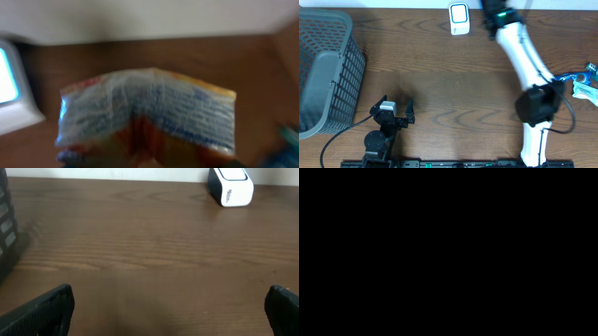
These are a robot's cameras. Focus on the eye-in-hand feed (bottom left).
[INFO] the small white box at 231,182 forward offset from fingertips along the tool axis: 0.413 meters
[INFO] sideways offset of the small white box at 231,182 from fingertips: right: 0.151 meters
